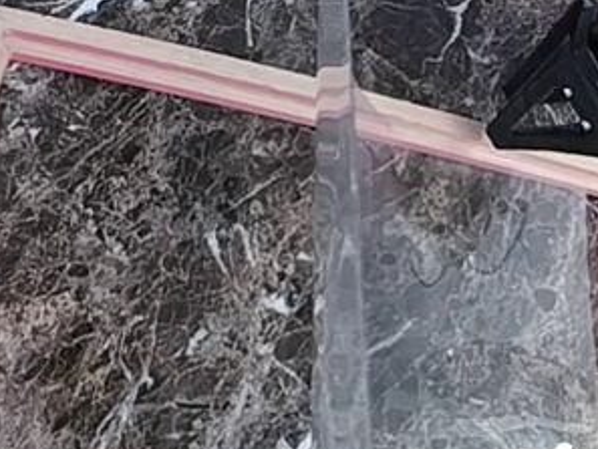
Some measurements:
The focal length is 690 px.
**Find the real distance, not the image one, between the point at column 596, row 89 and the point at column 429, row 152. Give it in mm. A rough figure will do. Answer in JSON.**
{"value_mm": 118}

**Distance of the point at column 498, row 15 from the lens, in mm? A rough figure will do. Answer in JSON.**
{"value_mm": 491}

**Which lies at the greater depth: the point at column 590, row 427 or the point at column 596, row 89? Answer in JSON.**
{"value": "point at column 590, row 427"}

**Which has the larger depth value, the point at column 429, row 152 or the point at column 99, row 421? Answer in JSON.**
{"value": "point at column 429, row 152"}

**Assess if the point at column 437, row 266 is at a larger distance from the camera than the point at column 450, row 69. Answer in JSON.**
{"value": false}

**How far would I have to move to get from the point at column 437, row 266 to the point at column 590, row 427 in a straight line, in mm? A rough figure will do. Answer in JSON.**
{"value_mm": 138}

